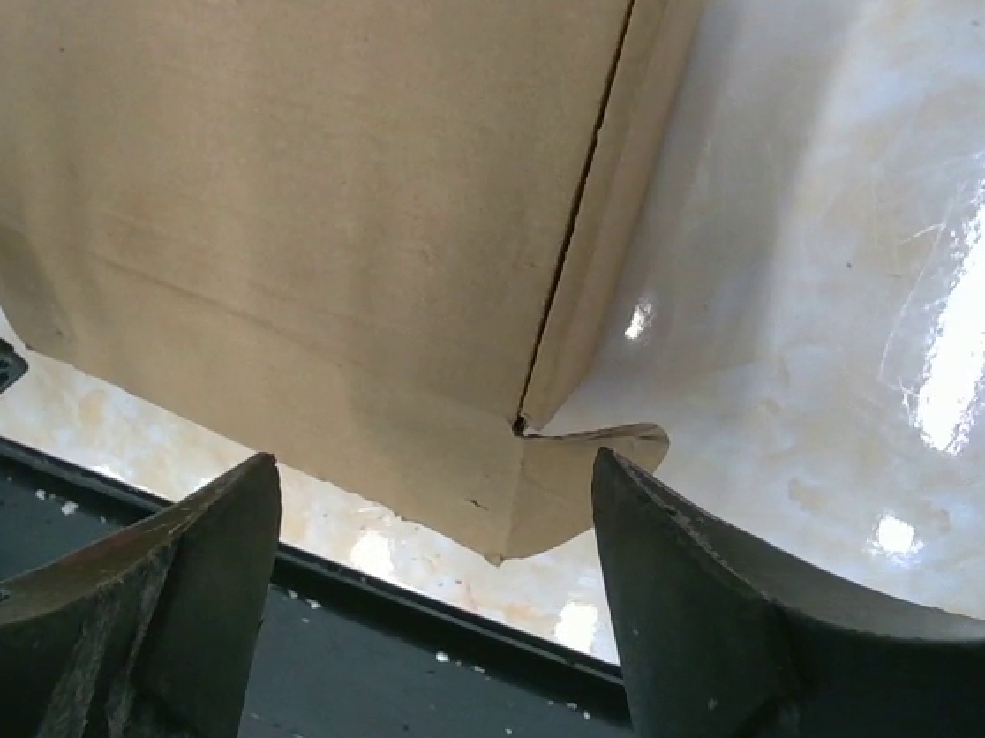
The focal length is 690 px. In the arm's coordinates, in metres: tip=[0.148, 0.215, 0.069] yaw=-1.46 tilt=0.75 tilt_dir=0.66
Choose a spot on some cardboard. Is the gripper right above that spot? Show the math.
Cardboard: at (311, 189)
Going straight down, the gripper lands at: (460, 448)
Offset right in the image ≈ -0.035 m
Offset up in the image ≈ 0.057 m
Image right, in the arm's axes = (cos(yaw), sin(yaw)) = (cos(-1.46), sin(-1.46)) = (0.111, -0.994)
Image up, in the arm's axes = (-sin(yaw), cos(yaw)) = (0.994, 0.111)
Move = offset right × image right + offset up × image up = -0.035 × (0.111, -0.994) + 0.057 × (0.994, 0.111) = (0.053, 0.041) m
Goal = tip + move = (0.148, 0.215) + (0.053, 0.041) = (0.201, 0.256) m
Distance to move = √(0.053² + 0.041²) = 0.067 m
Lined up (within 0.02 m)? 0.067 ≥ 0.02, so no
